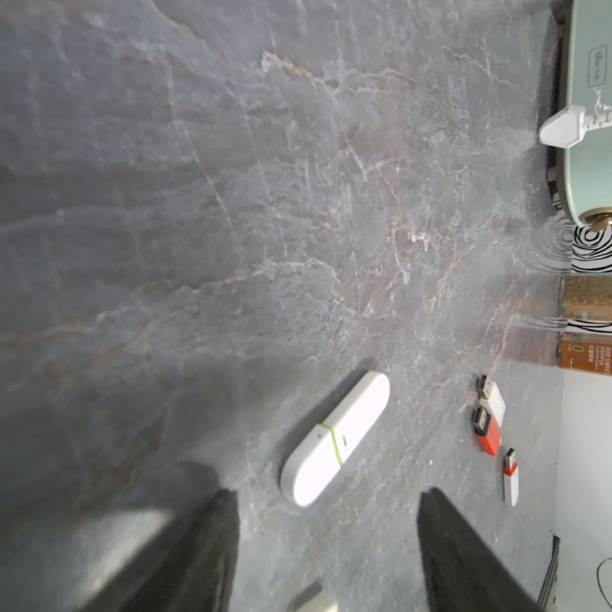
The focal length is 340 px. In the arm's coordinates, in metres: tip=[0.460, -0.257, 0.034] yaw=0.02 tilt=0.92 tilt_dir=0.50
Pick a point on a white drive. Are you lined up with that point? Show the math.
White drive: at (493, 398)
Spot straight below the gripper: (280, 476)
Gap right in the picture ≈ 0.202 m
Gap up in the picture ≈ -0.027 m, ignoring height (the point only appears above the landing spot because of the viewpoint)
Picture right, in the arm's axes = (cos(yaw), sin(yaw)) = (cos(0.02), sin(0.02)) = (1.000, 0.020)
Picture up, in the arm's axes = (-sin(yaw), cos(yaw)) = (-0.020, 1.000)
Move = gap right × picture right + gap up × picture up = 0.202 × (1.000, 0.020) + (-0.027) × (-0.020, 1.000) = (0.203, -0.023) m
Target = tip + move = (0.460, -0.257) + (0.203, -0.023) = (0.663, -0.280) m
Length of the move = √(0.203² + (-0.023)²) = 0.204 m
Lined up (within 0.02 m)? 0.204 ≥ 0.02, so no
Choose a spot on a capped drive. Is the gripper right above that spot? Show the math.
Capped drive: at (336, 438)
Spot straight below the gripper: (280, 476)
Gap right in the picture ≈ 0.023 m
Gap up in the picture ≈ 0.006 m
Picture right, in the arm's axes = (cos(yaw), sin(yaw)) = (cos(0.02), sin(0.02)) = (1.000, 0.020)
Picture up, in the arm's axes = (-sin(yaw), cos(yaw)) = (-0.020, 1.000)
Move = gap right × picture right + gap up × picture up = 0.023 × (1.000, 0.020) + 0.006 × (-0.020, 1.000) = (0.023, 0.006) m
Target = tip + move = (0.460, -0.257) + (0.023, 0.006) = (0.483, -0.251) m
Length of the move = √(0.023² + 0.006²) = 0.024 m
Lined up (within 0.02 m)? 0.024 ≥ 0.02, so no
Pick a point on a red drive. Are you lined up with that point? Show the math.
Red drive: at (487, 432)
Spot straight below the gripper: (280, 476)
Gap right in the picture ≈ 0.190 m
Gap up in the picture ≈ -0.048 m, ignoring height (the point only appears above the landing spot because of the viewpoint)
Picture right, in the arm's axes = (cos(yaw), sin(yaw)) = (cos(0.02), sin(0.02)) = (1.000, 0.020)
Picture up, in the arm's axes = (-sin(yaw), cos(yaw)) = (-0.020, 1.000)
Move = gap right × picture right + gap up × picture up = 0.190 × (1.000, 0.020) + (-0.048) × (-0.020, 1.000) = (0.191, -0.044) m
Target = tip + move = (0.460, -0.257) + (0.191, -0.044) = (0.651, -0.301) m
Length of the move = √(0.191² + (-0.044)²) = 0.196 m
Lined up (within 0.02 m)? 0.196 ≥ 0.02, so no
